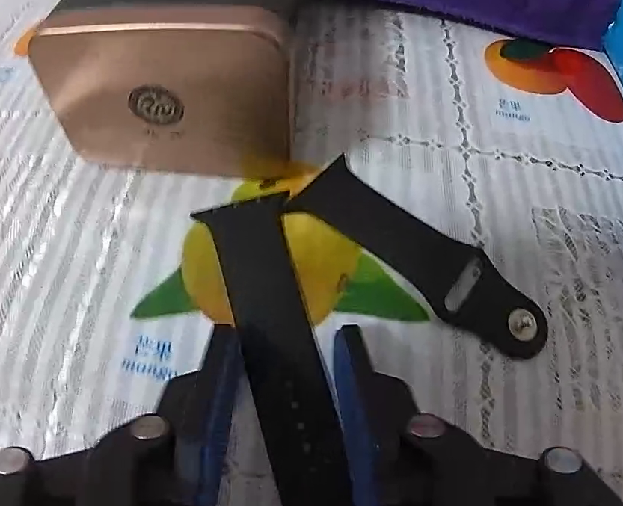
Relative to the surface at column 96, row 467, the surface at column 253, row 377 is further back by 5.8 cm.
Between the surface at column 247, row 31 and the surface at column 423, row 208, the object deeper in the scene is the surface at column 423, row 208.
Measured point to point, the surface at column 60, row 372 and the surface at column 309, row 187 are 10.1 cm apart.
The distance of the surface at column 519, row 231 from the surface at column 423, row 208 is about 3.6 cm.
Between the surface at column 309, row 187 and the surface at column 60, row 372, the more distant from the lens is the surface at column 309, row 187.
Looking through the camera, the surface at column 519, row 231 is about 15.1 cm away.
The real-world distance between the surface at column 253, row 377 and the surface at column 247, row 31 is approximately 9.2 cm.
